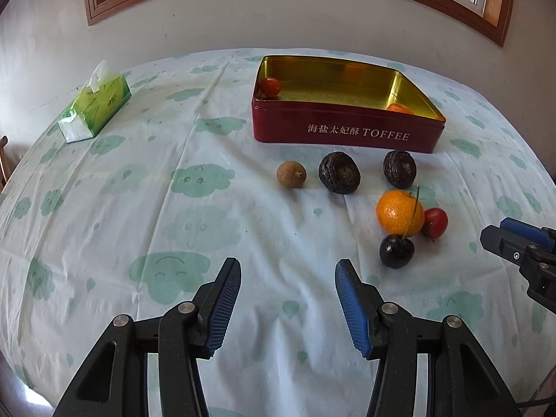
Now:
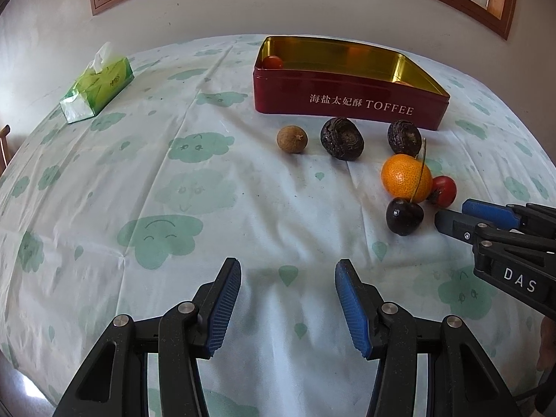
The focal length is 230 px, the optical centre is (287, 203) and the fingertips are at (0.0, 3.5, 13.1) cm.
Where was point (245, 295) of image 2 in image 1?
[253, 327]
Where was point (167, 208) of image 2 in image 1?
[175, 245]
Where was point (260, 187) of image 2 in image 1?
[262, 224]
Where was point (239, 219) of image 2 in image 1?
[244, 257]
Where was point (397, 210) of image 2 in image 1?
[390, 247]
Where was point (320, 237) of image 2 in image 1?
[319, 274]
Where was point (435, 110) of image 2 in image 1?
[431, 135]
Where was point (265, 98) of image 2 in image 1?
[263, 128]
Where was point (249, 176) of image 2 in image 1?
[251, 213]
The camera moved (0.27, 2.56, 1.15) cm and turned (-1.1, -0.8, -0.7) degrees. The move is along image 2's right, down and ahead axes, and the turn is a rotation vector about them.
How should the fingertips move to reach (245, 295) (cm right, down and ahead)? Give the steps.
Same point in image 1: (253, 327)
Lens distortion: too large to triangulate
Depth ≈ 12.4 cm
Right of the camera ≈ -2.4 cm
Down from the camera ≈ 5.3 cm
From the fingertips = (right, down, depth) - fingertips = (-2.4, 5.3, 12.4) - (0.0, 3.5, 13.1) = (-2.4, 1.8, -0.7) cm
Between the fingers? maybe
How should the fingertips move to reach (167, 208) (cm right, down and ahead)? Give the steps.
Same point in image 1: (175, 245)
Lens distortion: too large to triangulate
Depth ≈ 15.8 cm
Right of the camera ≈ -9.1 cm
Down from the camera ≈ 0.4 cm
From the fingertips = (right, down, depth) - fingertips = (-9.1, 0.4, 15.8) - (0.0, 3.5, 13.1) = (-9.1, -3.1, 2.7) cm
Between the fingers? no
